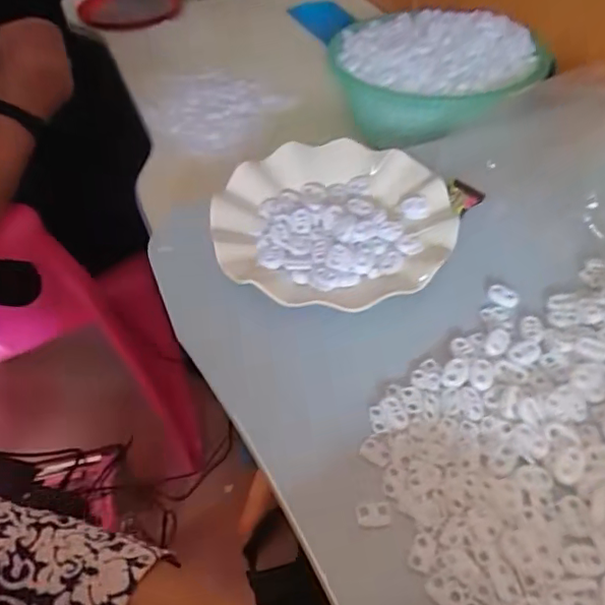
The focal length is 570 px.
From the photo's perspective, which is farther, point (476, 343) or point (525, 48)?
point (525, 48)

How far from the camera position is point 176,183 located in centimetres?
78.1

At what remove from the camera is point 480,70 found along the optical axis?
23.12 inches

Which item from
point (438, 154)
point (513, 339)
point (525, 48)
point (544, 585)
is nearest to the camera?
point (544, 585)

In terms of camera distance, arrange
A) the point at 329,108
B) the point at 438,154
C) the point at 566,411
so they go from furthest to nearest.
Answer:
the point at 329,108 > the point at 438,154 > the point at 566,411

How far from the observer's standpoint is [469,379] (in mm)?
355

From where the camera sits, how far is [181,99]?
0.80 meters

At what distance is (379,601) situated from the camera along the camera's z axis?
0.927 ft

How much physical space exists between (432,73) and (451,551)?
18.70 inches

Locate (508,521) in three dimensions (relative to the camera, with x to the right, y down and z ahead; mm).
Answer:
(109, 115, 296)

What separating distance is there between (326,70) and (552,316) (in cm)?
42.1

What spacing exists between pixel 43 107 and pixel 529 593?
36.67 inches

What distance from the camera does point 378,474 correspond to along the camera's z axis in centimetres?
32.1

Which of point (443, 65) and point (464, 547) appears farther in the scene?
point (443, 65)

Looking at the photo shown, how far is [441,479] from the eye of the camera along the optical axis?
31.6cm

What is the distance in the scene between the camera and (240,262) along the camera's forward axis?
412mm

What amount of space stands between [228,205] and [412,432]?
23.1 centimetres

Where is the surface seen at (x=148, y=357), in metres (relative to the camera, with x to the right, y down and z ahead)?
(-0.262, 0.094, 0.994)

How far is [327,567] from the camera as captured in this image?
291 mm

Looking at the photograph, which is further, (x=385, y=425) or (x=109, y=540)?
(x=385, y=425)

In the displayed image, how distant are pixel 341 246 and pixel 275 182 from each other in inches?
4.08

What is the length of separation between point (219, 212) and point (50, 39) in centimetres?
50.8

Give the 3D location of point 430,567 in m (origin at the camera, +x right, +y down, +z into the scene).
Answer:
(0.065, 0.135, 0.287)
